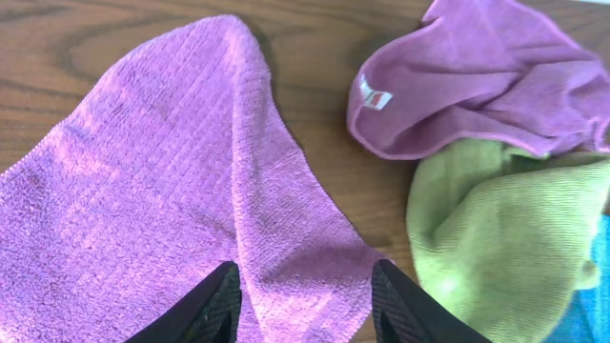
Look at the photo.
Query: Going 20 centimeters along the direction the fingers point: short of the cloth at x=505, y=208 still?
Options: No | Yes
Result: No
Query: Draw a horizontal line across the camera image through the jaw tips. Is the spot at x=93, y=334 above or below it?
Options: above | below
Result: below
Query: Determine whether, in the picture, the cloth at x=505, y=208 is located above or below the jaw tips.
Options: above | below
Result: above
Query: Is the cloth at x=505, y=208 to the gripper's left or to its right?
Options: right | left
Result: right
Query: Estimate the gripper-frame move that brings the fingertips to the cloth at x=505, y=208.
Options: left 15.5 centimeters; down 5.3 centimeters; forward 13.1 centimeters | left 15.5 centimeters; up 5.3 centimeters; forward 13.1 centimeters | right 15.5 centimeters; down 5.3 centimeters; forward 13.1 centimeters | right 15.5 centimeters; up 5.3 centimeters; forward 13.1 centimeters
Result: right 15.5 centimeters; down 5.3 centimeters; forward 13.1 centimeters
